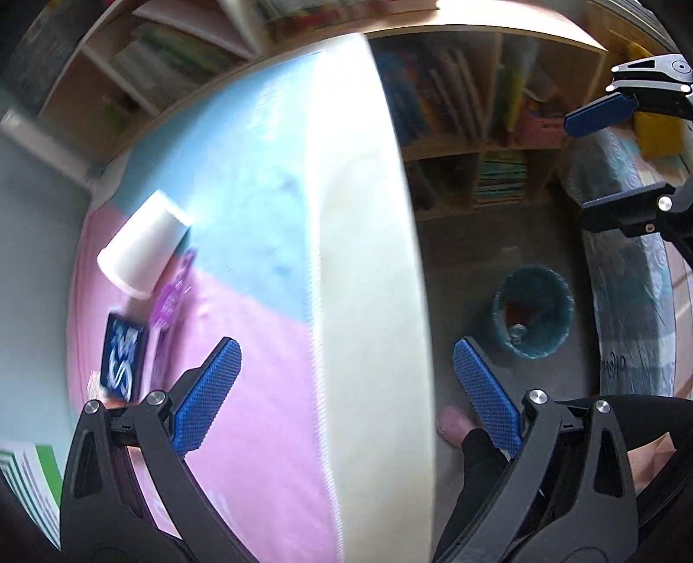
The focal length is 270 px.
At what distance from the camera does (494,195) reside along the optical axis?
2.700 ft

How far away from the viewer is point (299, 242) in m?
0.20

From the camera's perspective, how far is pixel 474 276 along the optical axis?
875 mm

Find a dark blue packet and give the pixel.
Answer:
(121, 357)

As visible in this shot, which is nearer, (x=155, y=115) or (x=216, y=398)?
(x=216, y=398)

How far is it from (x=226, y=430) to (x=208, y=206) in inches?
8.32

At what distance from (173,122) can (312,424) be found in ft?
1.62

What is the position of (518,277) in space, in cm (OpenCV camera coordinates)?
(46.5, 2.0, 62.2)

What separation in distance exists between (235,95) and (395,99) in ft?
1.19

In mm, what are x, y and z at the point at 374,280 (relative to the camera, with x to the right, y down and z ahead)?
(18, 7, 178)

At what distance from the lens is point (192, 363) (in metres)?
0.20

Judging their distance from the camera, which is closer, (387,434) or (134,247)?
(387,434)

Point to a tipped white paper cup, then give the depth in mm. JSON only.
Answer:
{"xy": [138, 245], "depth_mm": 188}

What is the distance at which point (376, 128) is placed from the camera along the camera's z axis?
8.44 inches

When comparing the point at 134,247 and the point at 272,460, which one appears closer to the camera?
the point at 272,460

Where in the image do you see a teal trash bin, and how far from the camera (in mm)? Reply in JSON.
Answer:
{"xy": [534, 317], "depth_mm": 685}

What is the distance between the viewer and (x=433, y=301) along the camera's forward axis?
891mm

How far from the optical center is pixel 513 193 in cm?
80.4

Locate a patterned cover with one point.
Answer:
(628,277)

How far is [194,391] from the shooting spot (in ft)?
0.23

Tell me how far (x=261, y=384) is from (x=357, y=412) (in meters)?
0.07

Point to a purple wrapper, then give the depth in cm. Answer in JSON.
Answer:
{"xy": [171, 294], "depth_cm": 19.7}
